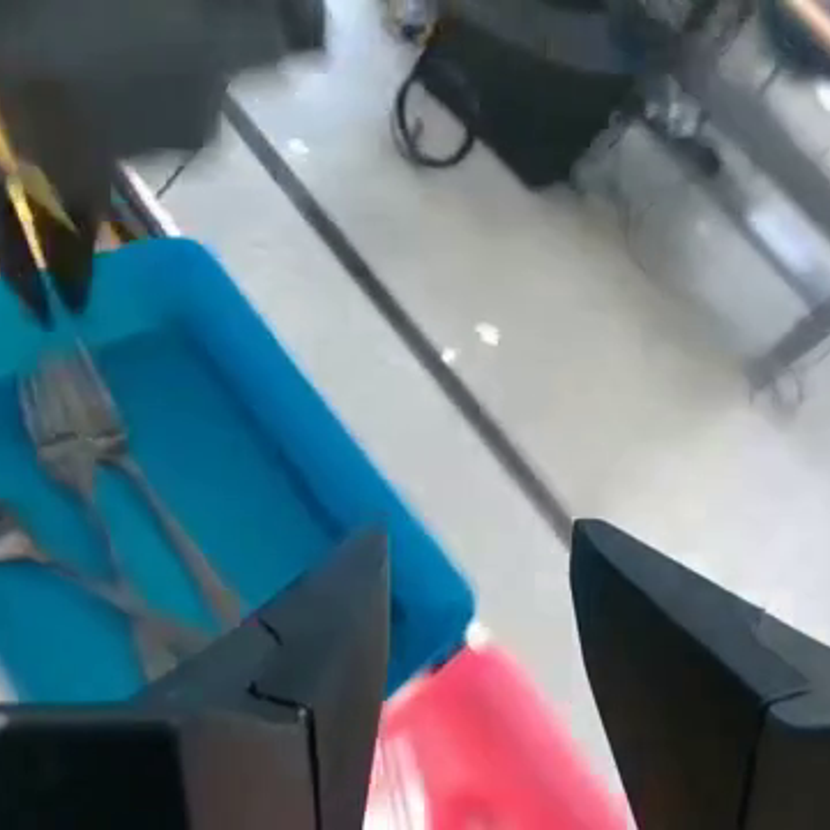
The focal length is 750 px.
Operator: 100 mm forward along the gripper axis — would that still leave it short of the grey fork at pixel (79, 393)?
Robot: yep
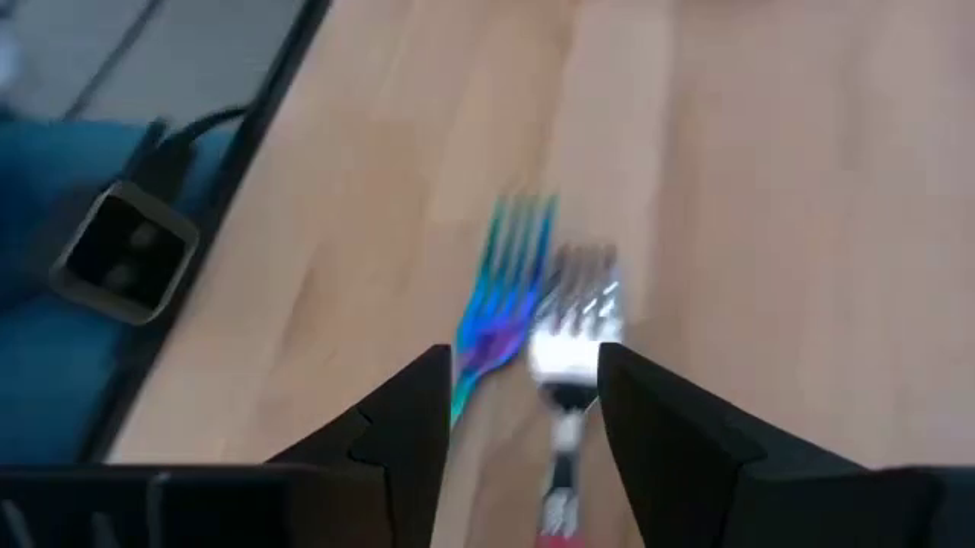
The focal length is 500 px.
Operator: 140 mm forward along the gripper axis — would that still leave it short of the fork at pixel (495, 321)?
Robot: nope
